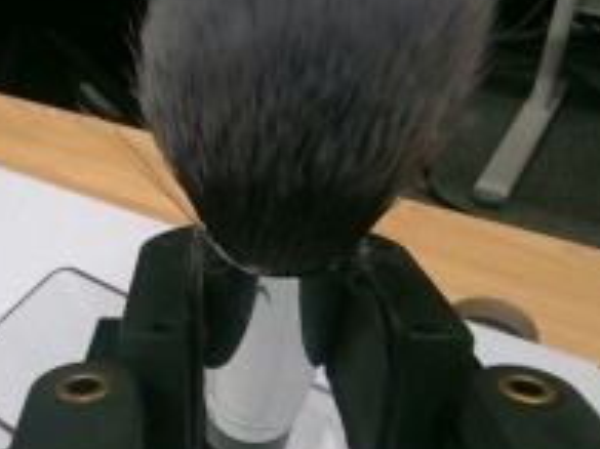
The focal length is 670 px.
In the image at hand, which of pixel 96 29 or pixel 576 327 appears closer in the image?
pixel 576 327

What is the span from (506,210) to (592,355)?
112.0cm

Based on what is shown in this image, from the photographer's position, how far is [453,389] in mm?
79

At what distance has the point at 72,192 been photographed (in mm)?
437

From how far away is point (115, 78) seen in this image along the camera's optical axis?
5.342ft

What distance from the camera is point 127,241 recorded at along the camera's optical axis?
15.66 inches

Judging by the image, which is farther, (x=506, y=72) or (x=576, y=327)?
(x=506, y=72)

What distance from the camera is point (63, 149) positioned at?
1.659 ft

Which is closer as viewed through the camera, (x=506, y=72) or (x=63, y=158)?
(x=63, y=158)

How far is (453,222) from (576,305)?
86 mm

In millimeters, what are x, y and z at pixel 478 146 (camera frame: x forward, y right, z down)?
(1614, 401, -177)

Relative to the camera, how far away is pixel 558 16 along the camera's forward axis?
1476mm

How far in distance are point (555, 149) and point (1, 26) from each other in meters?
1.261

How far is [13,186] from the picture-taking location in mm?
445

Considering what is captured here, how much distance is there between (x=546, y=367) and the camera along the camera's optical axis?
316mm

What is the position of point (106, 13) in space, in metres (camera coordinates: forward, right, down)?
(1.613, -0.474, -0.512)

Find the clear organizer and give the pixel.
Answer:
(26, 364)

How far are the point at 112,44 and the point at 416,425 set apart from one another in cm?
172.5
